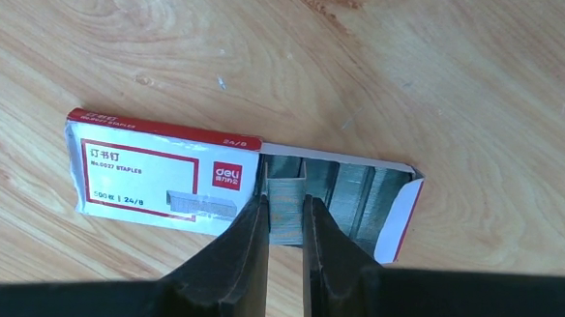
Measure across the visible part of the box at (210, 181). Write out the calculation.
Real size: about 12.6 cm
Endpoints: (71, 159), (410, 214)
Apparent size = sqrt((410 - 71)^2 + (214 - 159)^2) = 343 px
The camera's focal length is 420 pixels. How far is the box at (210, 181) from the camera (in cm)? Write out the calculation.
Distance from the camera = focal length * real size / apparent size = 420 * 12.6 / 343 = 15.4 cm
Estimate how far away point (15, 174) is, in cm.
16.6
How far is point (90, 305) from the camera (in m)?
0.033
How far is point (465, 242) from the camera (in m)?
0.164
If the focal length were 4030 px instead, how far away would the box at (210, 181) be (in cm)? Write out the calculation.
Distance from the camera = focal length * real size / apparent size = 4030 * 12.6 / 343 = 148.0 cm
